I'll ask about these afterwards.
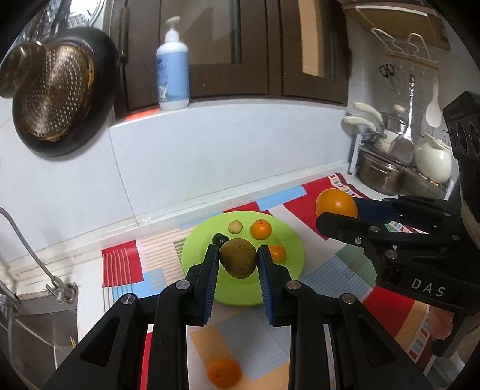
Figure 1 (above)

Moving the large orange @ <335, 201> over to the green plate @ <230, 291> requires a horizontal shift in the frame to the left.
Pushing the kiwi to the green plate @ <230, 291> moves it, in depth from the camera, farther
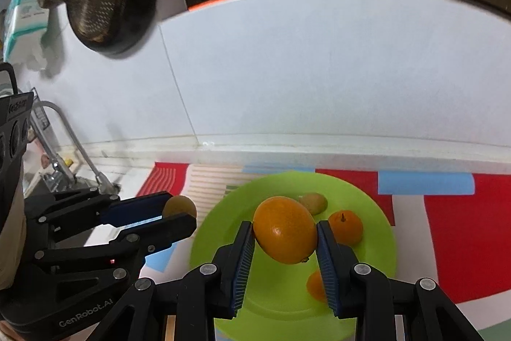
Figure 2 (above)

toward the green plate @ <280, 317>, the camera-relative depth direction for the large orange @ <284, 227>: farther
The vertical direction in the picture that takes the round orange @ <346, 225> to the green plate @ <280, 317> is down.
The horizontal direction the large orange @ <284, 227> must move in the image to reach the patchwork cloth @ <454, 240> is right.
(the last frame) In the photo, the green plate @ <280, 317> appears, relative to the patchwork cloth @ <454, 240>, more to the left.
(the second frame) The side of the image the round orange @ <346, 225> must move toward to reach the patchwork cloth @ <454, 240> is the right.
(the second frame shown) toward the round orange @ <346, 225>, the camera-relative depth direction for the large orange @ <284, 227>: farther
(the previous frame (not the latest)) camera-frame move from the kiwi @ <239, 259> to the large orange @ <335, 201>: 0.073 metres right, 0.037 metres up and 0.013 metres forward
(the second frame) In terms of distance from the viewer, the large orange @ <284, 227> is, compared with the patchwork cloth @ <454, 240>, closer.
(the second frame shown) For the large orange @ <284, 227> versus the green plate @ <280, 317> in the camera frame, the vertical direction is up.
